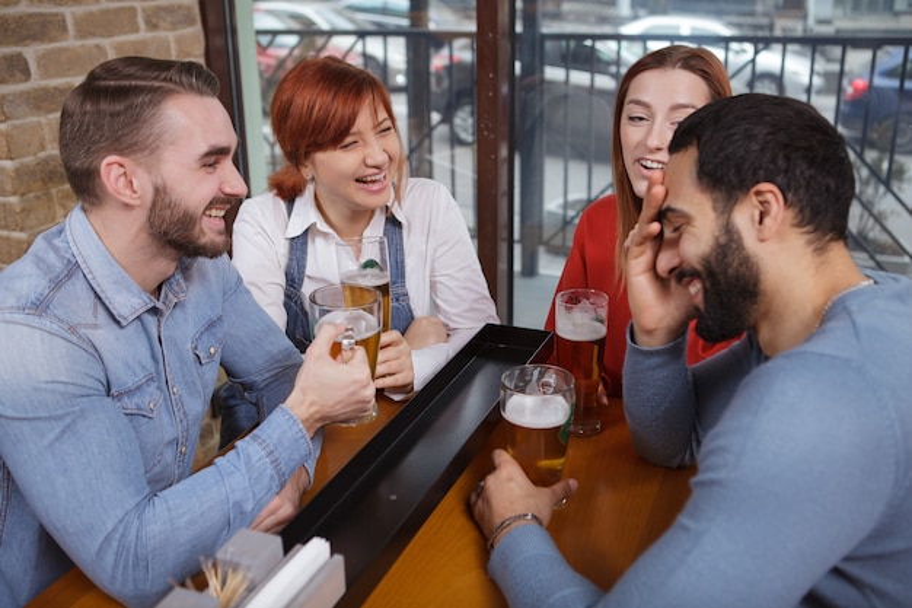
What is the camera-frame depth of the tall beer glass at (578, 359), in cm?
140.2
